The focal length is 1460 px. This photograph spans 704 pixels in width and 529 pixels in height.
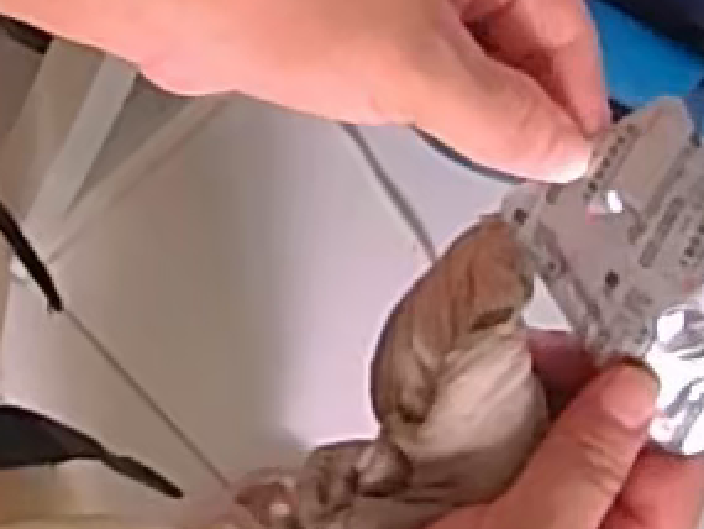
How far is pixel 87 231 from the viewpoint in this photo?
128.5cm

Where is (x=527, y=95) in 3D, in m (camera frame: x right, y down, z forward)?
(0.040, -0.039, 0.332)

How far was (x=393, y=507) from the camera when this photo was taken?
1.226ft

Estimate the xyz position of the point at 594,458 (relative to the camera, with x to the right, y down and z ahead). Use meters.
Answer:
(0.059, 0.047, 0.352)

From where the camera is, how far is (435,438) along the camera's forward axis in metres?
0.361

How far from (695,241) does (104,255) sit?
986 mm

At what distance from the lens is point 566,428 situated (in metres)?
0.359

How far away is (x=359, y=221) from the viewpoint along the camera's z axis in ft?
4.163

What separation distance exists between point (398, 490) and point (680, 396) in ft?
0.251

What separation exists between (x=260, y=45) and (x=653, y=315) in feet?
0.383

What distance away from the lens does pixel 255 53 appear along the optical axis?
1.041ft

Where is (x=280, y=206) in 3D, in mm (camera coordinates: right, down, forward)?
(-62, -51, 1278)

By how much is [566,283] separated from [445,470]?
5.7 centimetres

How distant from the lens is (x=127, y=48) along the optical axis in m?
0.331

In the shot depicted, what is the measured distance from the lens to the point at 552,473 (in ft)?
1.156

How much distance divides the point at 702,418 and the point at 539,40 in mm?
103

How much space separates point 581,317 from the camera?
370mm
